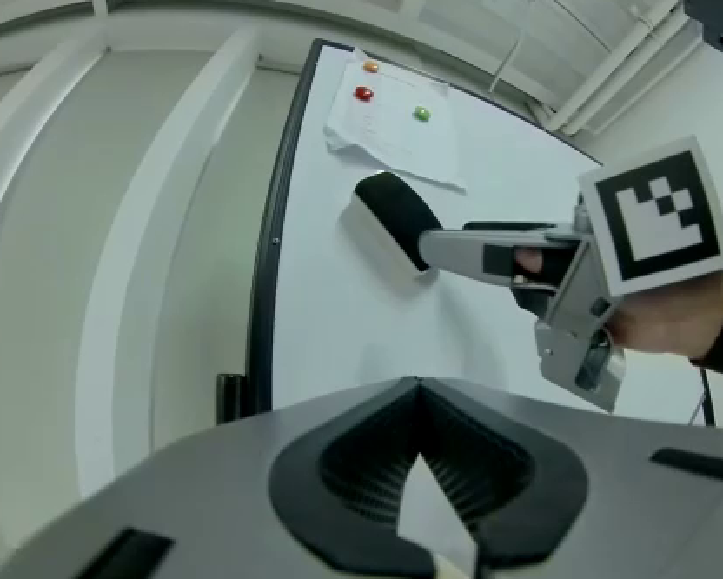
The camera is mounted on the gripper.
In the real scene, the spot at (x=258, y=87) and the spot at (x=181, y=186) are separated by 71 cm, point to point.
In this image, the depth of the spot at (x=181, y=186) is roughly 66 cm.
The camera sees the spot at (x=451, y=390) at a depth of 9 cm.
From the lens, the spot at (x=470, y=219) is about 32 cm away.
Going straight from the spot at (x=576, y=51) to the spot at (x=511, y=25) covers 56 cm.
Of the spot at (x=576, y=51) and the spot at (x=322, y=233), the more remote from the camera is the spot at (x=576, y=51).
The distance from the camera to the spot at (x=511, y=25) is 93 cm.
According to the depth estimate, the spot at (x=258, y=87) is 99 cm from the camera.
